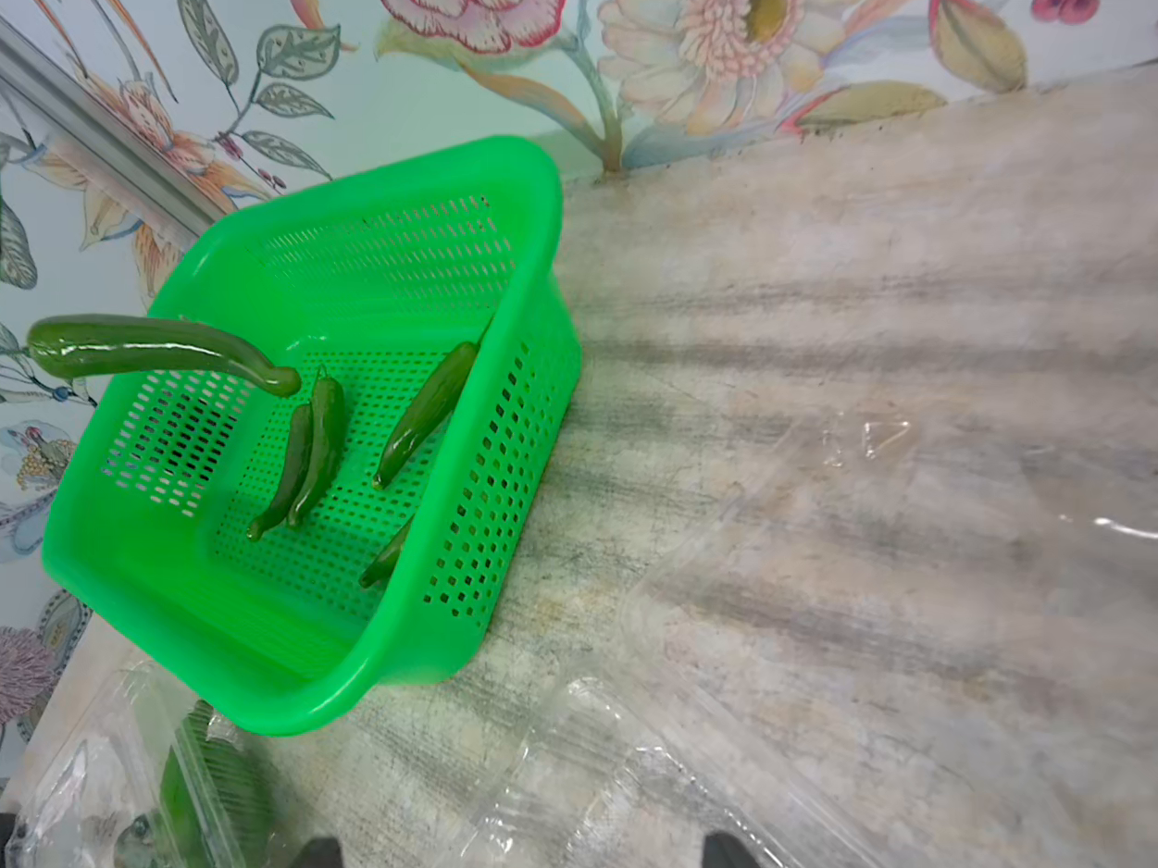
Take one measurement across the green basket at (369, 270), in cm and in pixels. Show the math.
Physical span ~ 26.3 cm
Edges: (211, 702), (451, 149)
Span in the image = sqrt((451 - 211)**2 + (702 - 149)**2) = 603 px
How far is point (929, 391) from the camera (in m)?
0.238
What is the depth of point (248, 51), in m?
0.415
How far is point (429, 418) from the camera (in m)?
0.363
